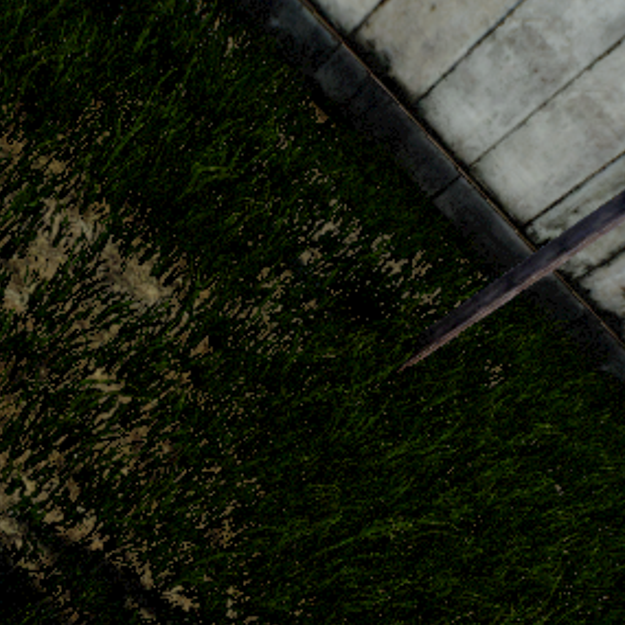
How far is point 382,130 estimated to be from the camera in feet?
33.1

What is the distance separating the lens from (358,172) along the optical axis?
927 centimetres

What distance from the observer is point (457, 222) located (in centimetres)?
1065

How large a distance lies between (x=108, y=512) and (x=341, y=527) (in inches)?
64.3

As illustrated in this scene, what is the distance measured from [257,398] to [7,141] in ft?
8.28

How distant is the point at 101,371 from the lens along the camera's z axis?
431 centimetres

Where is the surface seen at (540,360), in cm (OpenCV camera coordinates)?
(317, 72, 993)

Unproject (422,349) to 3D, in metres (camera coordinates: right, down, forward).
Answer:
(1.03, 0.38, 6.70)

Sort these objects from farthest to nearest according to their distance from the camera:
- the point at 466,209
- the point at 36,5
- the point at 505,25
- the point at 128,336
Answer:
the point at 466,209 → the point at 505,25 → the point at 36,5 → the point at 128,336

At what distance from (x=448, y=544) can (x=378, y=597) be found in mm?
1360

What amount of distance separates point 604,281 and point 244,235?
6945 mm

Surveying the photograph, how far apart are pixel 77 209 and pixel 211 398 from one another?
173 centimetres

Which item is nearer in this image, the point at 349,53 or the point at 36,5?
the point at 36,5

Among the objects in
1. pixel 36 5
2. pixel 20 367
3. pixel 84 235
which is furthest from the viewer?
pixel 36 5

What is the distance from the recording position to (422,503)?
5.43 metres

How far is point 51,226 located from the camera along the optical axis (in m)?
4.65

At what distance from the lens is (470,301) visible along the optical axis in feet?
21.1

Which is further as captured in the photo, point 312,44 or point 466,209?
point 466,209

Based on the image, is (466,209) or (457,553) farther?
(466,209)

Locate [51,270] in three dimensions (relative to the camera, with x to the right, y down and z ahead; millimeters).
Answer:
(-1725, -257, 4592)

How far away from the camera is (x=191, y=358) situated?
4.61 metres

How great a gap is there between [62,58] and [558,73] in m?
6.48

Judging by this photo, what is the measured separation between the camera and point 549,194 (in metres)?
10.3
